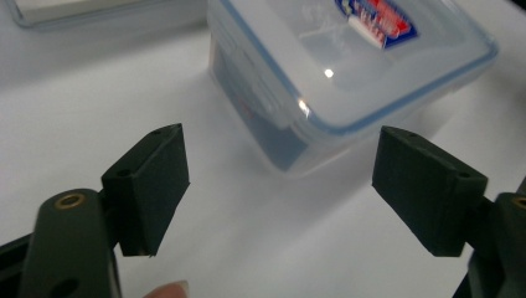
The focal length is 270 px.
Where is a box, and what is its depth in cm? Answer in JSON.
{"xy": [328, 66], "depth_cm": 14.4}
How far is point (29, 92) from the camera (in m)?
0.162
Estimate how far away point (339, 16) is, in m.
0.169
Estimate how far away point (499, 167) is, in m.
0.264
